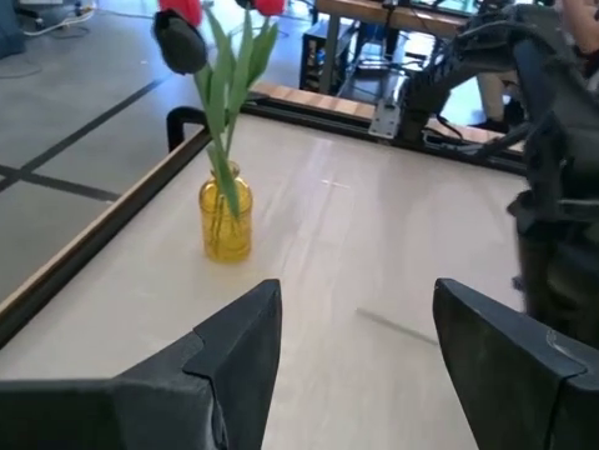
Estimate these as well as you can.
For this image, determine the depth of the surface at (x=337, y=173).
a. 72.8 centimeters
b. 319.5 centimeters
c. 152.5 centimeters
a
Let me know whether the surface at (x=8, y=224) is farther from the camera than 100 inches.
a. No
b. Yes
a
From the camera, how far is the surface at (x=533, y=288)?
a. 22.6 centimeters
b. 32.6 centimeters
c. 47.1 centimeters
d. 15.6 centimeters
b
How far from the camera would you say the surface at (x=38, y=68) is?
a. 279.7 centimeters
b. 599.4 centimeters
a
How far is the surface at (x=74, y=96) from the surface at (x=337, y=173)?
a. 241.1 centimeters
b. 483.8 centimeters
a
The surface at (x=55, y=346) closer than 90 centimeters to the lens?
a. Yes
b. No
a
